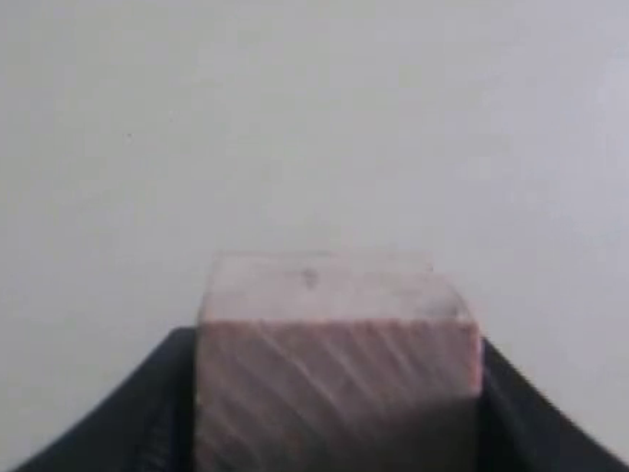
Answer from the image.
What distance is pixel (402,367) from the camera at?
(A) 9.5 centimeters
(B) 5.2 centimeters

(A) 9.5 centimeters

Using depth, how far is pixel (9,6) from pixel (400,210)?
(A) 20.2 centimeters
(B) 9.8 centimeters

(A) 20.2 centimeters

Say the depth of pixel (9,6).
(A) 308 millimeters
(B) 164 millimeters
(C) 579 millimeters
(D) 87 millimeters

(A) 308 millimeters

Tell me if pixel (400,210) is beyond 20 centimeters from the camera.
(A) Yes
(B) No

(A) Yes

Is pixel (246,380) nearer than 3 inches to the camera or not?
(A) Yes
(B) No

(B) No

